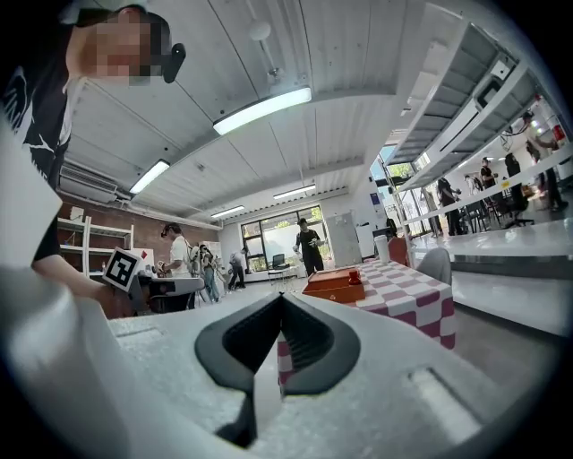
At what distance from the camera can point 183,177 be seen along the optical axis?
246.1 centimetres

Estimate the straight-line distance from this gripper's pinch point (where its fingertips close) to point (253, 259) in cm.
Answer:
502.4

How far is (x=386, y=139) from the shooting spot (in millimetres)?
1960

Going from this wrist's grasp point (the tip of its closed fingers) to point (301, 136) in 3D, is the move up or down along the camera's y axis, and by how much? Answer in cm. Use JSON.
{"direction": "up", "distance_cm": 171.1}

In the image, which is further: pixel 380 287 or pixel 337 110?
pixel 337 110

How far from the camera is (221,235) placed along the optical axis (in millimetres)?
5171

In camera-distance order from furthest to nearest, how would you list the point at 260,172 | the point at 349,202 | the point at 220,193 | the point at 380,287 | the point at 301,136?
the point at 349,202, the point at 220,193, the point at 260,172, the point at 301,136, the point at 380,287

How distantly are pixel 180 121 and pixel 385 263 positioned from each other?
2806mm

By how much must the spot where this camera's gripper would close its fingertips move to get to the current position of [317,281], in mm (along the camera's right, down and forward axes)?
(163, 207, 501)

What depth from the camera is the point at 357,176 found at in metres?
3.682

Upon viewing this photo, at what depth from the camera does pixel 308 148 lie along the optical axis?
8.341ft

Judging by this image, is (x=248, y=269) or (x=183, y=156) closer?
(x=183, y=156)

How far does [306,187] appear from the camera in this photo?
3.513 metres

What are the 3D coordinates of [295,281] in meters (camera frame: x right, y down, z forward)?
(0.331, 1.722, 4.077)

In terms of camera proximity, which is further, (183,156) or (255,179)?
(255,179)

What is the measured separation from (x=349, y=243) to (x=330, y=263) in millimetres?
915

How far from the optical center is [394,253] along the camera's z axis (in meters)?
1.580

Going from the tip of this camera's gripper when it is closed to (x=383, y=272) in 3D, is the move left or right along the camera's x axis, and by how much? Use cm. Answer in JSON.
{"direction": "right", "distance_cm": 55.1}

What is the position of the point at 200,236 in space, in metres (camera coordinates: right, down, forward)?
(-3.238, 0.342, 4.697)

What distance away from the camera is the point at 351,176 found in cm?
396.0

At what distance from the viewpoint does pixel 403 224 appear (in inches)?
57.79

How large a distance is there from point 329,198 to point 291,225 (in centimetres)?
177.0

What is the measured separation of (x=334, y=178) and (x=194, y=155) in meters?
3.776

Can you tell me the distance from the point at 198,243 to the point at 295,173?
164.76 inches

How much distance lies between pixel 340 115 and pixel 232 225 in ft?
15.940

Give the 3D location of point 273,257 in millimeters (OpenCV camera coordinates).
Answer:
(-363, 1006, 4392)

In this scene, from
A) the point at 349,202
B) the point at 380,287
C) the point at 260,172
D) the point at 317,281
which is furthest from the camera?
the point at 349,202
